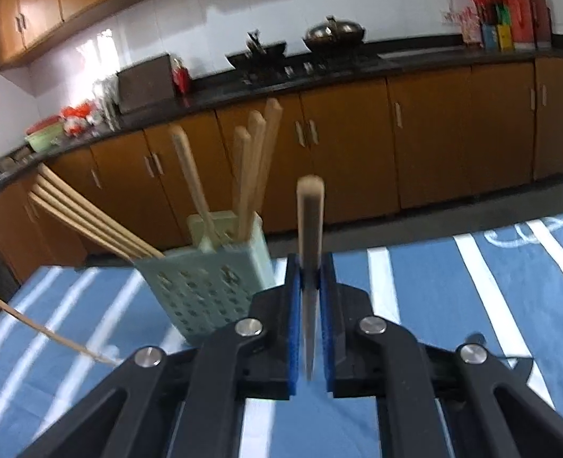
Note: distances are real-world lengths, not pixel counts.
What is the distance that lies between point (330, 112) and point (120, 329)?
1187 mm

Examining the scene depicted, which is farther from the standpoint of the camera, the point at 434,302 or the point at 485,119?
the point at 485,119

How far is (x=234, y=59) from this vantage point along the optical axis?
141.7 cm

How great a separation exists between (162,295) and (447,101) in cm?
139.2

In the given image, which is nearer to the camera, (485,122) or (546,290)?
(546,290)

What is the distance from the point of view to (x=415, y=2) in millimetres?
1433

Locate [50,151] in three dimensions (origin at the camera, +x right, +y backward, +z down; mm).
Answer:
(-1436, -1593, -409)

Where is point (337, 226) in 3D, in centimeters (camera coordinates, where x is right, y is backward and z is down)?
(28.6, -165.9, -1.2)

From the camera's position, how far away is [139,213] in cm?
166.7

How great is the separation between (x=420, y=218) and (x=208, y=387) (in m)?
1.646

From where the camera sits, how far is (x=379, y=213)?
156.2cm

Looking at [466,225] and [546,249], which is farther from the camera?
[466,225]

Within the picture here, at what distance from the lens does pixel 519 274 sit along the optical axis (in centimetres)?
33.6

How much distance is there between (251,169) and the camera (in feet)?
0.764

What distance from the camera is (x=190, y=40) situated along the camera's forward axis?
1675mm

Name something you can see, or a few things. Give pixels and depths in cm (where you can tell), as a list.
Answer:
- similar wooden-handled utensil [311,217]
- holder [210,278]: 30.9 cm

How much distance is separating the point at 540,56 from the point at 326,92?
1.108 meters

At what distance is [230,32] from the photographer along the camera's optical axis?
1638 millimetres
